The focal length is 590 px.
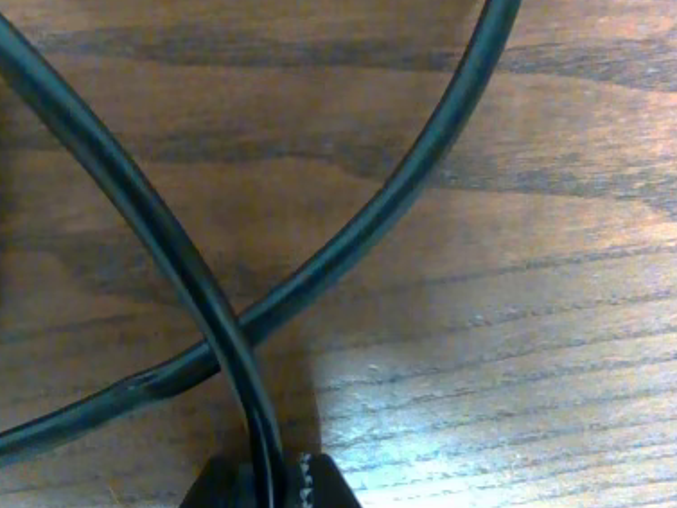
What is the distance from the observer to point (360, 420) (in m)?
0.096

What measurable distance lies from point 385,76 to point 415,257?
28 mm

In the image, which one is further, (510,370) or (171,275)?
(510,370)

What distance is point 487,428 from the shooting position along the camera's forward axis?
10.1 cm

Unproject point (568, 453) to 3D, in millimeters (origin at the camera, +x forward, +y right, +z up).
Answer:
(105, 40, -35)

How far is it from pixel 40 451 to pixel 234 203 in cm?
4.8

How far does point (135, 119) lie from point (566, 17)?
6.5 cm

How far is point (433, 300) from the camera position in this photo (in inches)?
3.75

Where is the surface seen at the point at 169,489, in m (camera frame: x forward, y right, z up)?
(0.092, -0.028, -0.039)

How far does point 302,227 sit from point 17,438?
53 mm

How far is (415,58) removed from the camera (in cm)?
8.9

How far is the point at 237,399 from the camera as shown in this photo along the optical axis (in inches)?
3.31

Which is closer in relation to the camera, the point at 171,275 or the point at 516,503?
the point at 171,275

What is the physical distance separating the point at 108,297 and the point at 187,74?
3.5 centimetres

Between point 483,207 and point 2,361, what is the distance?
0.256ft

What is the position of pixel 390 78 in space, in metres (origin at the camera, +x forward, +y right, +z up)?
(0.088, 0.007, 0.026)

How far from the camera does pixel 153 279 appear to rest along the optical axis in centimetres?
8.6

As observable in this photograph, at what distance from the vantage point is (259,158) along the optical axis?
86 millimetres

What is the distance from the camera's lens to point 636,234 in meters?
0.100

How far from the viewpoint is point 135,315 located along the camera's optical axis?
3.40 inches
